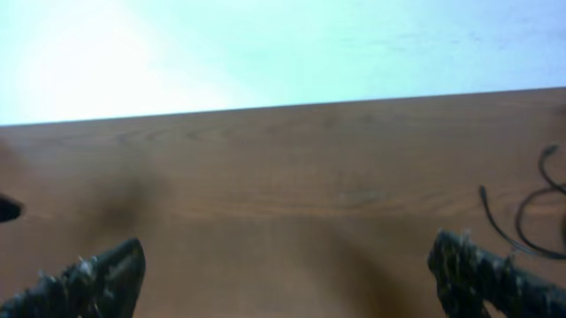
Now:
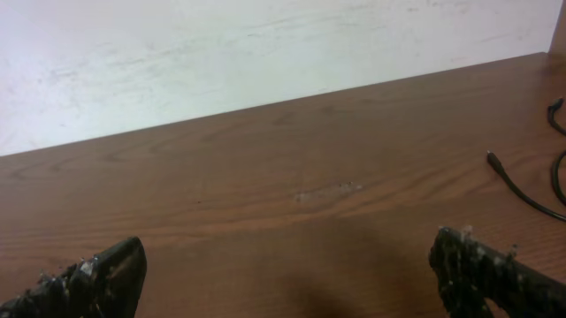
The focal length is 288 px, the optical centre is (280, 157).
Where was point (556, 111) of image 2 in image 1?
[548, 155]
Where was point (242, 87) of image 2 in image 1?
[298, 88]
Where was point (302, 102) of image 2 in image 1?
[345, 107]
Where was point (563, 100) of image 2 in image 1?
[557, 146]
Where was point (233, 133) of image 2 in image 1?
[289, 130]
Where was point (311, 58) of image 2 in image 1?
[360, 72]
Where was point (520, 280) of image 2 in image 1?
on the gripper
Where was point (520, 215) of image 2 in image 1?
[486, 235]
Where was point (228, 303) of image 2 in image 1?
[293, 261]
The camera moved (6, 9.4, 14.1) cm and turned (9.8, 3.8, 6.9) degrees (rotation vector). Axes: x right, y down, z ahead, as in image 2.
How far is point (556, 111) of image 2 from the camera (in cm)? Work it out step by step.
Match in image 1: (548, 155)
Lens distortion: small
Corrected for the turn = (548, 155) rotated by (-9.8, -3.8, -6.9) degrees = (516, 174)
Parallax in y = 174 - 111 = 63 px
Pixels from centre = 174 - 157 = 17 px
Depth = (focal length × move down - pixels from centre × move ahead) / parallax = (288 × 9.4 - 17 × 14.1) / 63 = (2707.2 - 239.7) / 63 = 2467.5 / 63 = 39.2 cm
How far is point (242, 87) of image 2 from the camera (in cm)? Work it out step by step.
Match in image 1: (298, 88)
Lens distortion: small
Corrected for the turn = (298, 88) rotated by (-9.8, -3.8, -6.9) degrees = (273, 138)
Parallax in y = 138 - 87 = 51 px
Pixels from centre = 138 - 157 = -19 px
Depth = (focal length × move down - pixels from centre × move ahead) / parallax = (288 × 9.4 - (-19) × 14.1) / 51 = (2707.2 - (-267.9)) / 51 = 2975.1 / 51 = 58.3 cm
